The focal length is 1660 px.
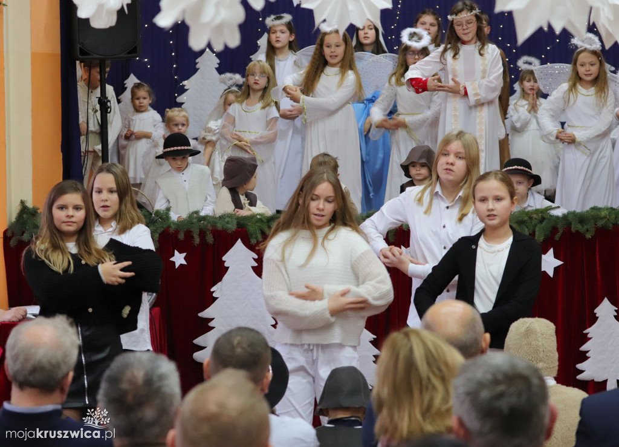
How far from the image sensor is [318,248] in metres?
8.44

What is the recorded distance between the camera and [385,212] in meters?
9.59

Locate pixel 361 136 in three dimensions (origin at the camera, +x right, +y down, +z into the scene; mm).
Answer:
(535, -901, 17219)

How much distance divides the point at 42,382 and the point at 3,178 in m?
6.24

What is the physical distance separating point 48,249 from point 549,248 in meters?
3.97

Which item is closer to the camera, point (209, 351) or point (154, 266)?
point (154, 266)

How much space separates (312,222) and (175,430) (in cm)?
446

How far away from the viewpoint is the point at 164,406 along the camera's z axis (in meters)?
4.45

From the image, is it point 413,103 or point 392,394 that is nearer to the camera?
point 392,394

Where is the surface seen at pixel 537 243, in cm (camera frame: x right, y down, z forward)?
(112, 10, 822)

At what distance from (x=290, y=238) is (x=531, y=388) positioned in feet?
15.2

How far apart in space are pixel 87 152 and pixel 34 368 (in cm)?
1009

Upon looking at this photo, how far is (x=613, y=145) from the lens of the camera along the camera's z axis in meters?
17.6

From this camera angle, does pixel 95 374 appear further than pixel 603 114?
No

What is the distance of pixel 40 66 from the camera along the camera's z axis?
39.2ft

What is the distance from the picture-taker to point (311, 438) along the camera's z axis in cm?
543

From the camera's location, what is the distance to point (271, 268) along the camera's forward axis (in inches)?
329

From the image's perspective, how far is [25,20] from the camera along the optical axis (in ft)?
38.1

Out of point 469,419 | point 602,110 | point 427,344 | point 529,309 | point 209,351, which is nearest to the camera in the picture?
point 469,419

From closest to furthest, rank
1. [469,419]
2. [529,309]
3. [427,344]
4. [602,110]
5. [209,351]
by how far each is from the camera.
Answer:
[469,419]
[427,344]
[529,309]
[209,351]
[602,110]

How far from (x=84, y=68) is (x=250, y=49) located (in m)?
6.05

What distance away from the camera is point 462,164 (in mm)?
8977

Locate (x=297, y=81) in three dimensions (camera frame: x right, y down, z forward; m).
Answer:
(-0.12, -1.35, 15.83)
